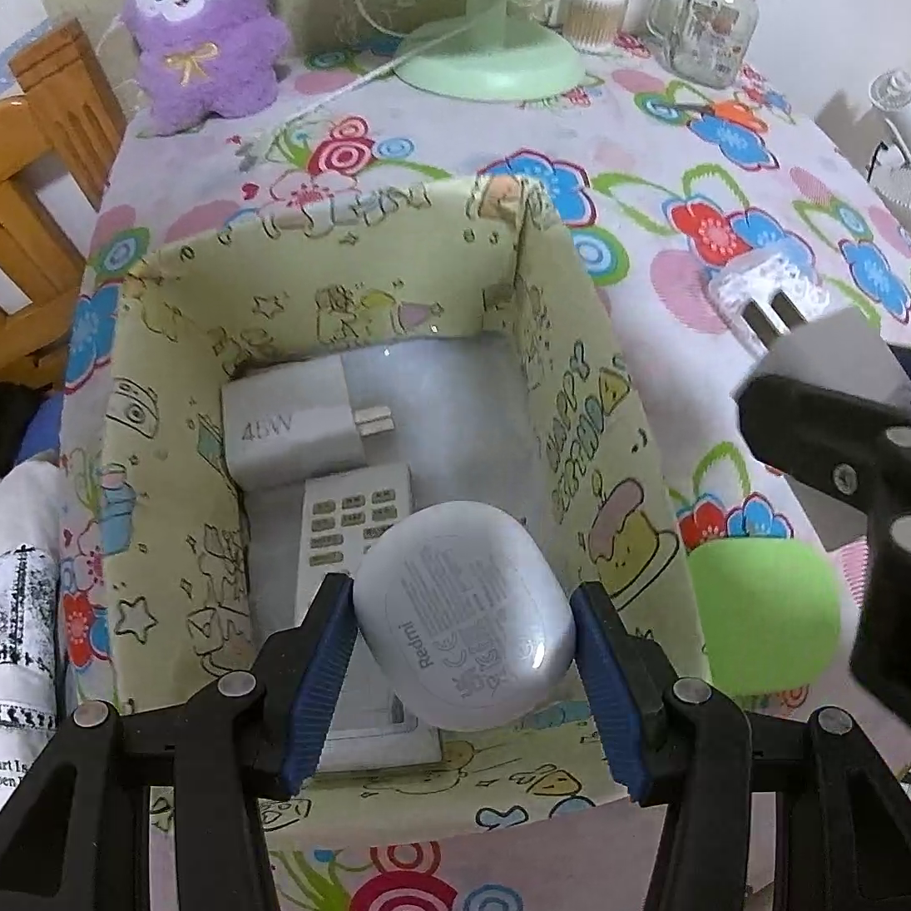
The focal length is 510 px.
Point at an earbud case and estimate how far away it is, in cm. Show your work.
Location: (467, 616)
Edge pixels: (378, 666), (551, 568)
Size in pixels = √((551 - 378)² + (666 - 568)²) = 199 px
Physical size ≈ 4.4 cm
Depth = focal length × physical size / size in pixels = 510 × 4.4 / 199 = 11.3 cm
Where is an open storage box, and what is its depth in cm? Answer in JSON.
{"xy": [363, 275], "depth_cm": 19.1}
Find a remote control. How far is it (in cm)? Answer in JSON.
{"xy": [355, 517], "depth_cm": 18.7}
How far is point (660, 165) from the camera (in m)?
0.32
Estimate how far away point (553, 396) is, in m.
0.18
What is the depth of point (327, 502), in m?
0.20
